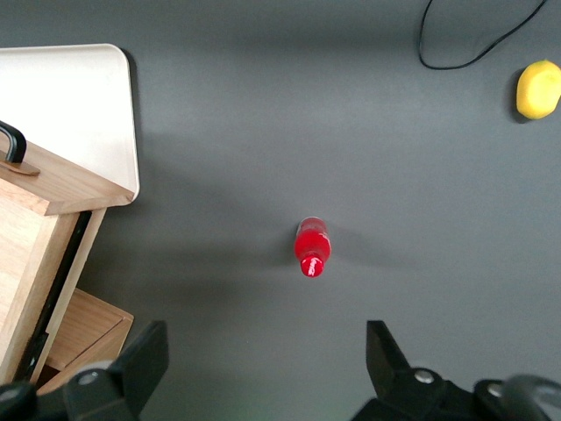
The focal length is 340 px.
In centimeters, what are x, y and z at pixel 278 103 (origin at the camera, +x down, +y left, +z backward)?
(-17.8, 1.0, -55.8)

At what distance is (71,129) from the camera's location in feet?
1.93

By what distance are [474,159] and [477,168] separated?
1.7 centimetres

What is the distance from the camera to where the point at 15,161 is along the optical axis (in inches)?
13.09

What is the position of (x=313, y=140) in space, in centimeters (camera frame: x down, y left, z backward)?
(-11.7, -4.8, -56.4)

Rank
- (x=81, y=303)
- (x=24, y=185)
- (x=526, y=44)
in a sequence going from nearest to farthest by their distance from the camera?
(x=24, y=185) < (x=526, y=44) < (x=81, y=303)

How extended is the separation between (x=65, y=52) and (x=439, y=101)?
0.63m

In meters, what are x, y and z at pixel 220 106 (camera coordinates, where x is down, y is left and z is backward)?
(-0.175, 0.108, -0.565)

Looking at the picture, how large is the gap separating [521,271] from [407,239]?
0.20 metres

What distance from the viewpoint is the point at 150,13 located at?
0.55 meters

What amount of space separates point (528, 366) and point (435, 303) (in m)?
0.21

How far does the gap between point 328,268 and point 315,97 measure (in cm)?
29.3

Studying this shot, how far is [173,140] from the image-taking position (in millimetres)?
580

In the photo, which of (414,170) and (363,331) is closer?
(414,170)

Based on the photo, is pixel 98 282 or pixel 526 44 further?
pixel 98 282

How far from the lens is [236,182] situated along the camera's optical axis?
58.5 centimetres

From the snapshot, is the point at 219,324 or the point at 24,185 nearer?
the point at 24,185

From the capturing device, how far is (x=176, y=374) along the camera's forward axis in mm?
657

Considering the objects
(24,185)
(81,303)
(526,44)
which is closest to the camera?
(24,185)

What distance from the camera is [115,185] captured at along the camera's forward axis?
42.9 centimetres

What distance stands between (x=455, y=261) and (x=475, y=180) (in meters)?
0.14

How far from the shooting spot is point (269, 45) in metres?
0.54

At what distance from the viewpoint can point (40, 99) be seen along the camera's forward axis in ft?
1.91
